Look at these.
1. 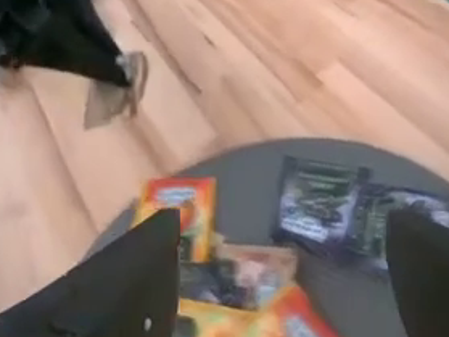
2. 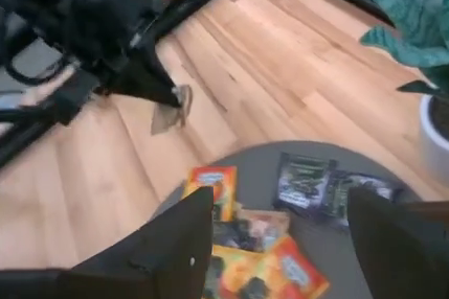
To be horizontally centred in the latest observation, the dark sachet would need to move left.
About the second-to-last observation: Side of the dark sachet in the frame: right.
